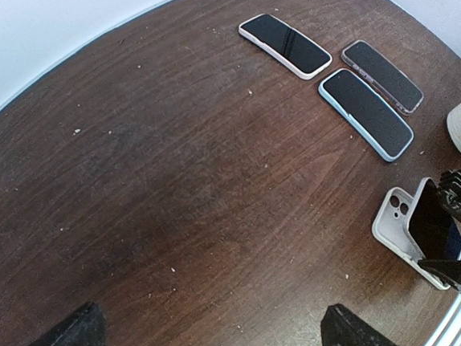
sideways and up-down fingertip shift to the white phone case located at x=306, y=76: 13 cm right / 8 cm up.
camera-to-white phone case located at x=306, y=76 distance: 36 cm.
